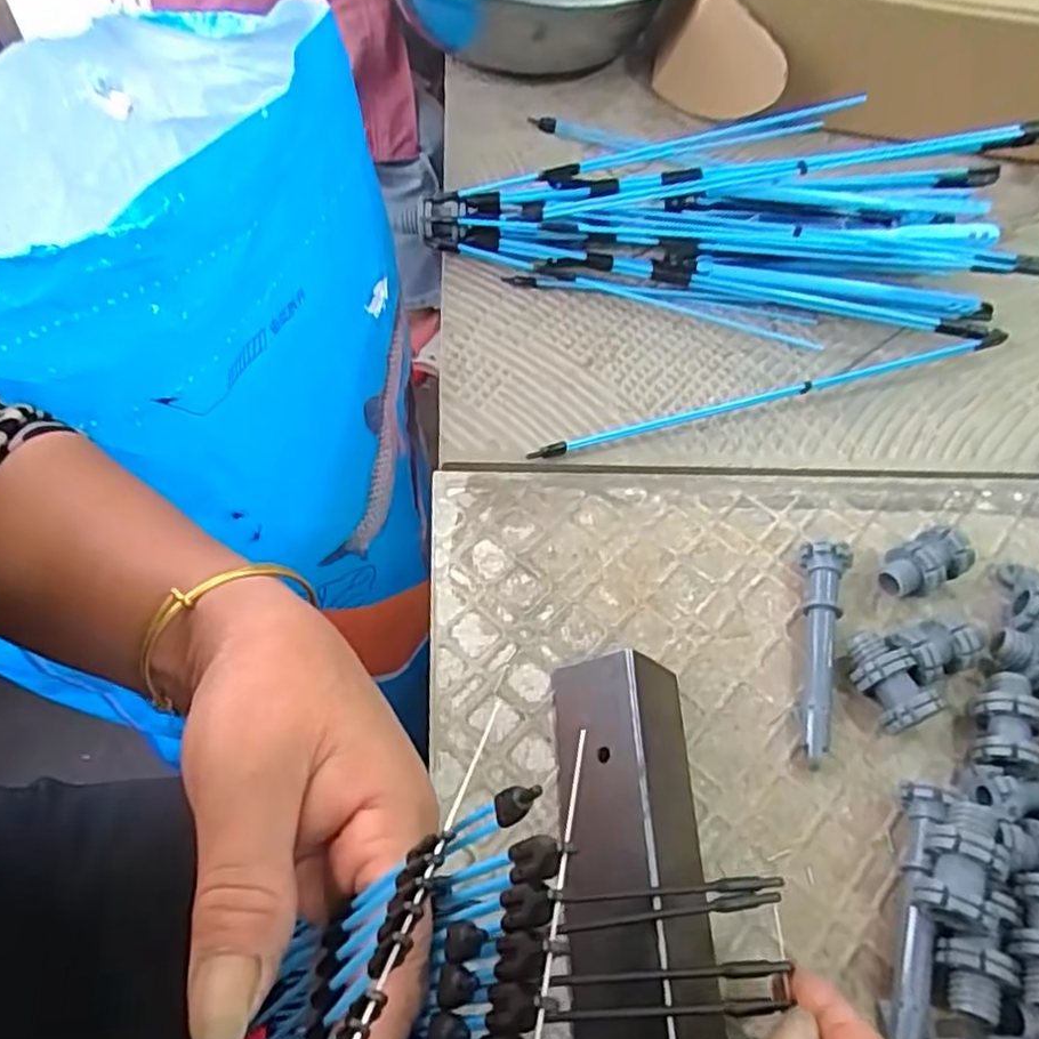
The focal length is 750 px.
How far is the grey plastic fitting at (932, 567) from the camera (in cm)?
32.1
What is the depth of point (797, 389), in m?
0.365
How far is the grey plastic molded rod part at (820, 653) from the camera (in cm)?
30.2
